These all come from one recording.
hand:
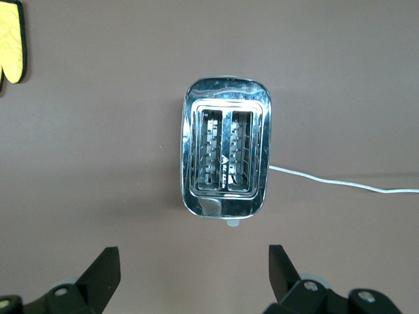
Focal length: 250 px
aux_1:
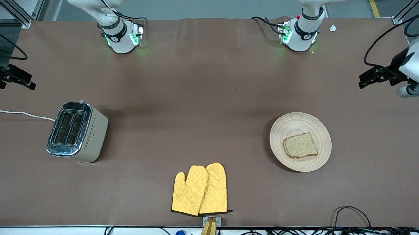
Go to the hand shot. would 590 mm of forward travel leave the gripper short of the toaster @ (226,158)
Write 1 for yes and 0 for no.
0

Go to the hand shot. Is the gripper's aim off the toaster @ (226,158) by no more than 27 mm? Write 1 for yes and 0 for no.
0

